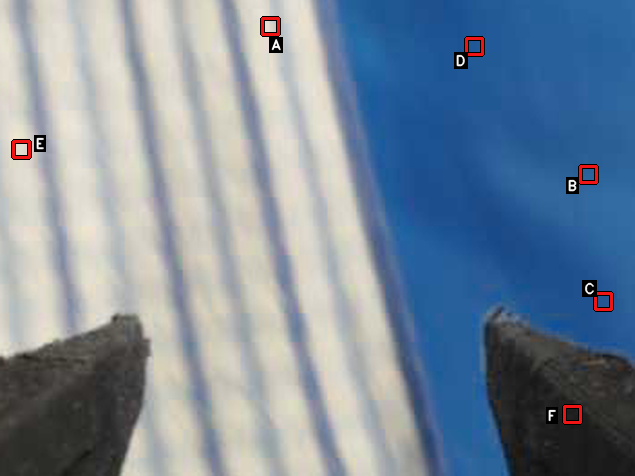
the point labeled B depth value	29.9 centimetres
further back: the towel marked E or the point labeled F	The towel marked E
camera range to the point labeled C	28.6 centimetres
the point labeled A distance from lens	30.9 centimetres
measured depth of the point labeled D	31.2 centimetres
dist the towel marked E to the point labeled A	7.3 centimetres
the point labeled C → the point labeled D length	7.8 centimetres
